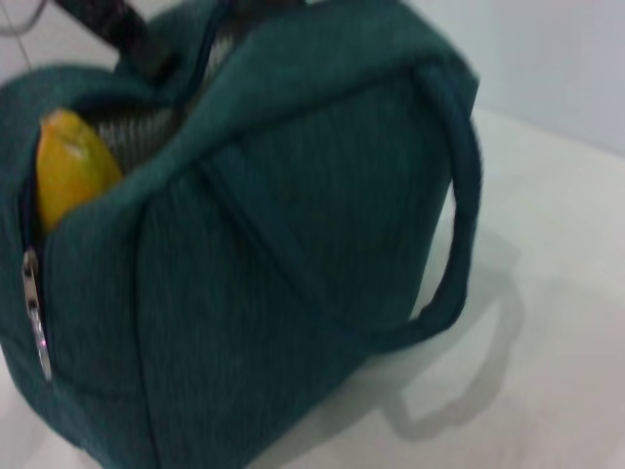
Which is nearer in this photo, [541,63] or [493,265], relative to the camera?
[493,265]

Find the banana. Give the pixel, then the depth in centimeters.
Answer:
(70, 168), 22.7 centimeters

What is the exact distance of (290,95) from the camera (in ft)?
0.782

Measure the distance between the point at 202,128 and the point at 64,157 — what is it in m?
0.053

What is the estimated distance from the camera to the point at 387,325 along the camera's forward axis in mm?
314

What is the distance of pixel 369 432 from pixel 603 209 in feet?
0.836

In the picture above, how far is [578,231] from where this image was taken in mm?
437

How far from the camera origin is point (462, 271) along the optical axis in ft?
0.940

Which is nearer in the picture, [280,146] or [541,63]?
[280,146]

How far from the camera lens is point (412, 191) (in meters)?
0.274

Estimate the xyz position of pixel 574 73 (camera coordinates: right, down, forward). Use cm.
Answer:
(21.5, -13.8, 50.3)

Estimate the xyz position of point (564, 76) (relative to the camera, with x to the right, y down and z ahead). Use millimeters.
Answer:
(211, -138, 512)

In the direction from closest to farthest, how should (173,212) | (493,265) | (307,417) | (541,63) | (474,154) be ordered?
(173,212), (474,154), (307,417), (493,265), (541,63)

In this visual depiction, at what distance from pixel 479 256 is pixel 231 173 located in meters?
0.265

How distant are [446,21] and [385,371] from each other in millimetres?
403

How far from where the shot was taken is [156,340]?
24.4cm

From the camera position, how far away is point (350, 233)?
266 millimetres

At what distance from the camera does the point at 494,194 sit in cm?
49.1
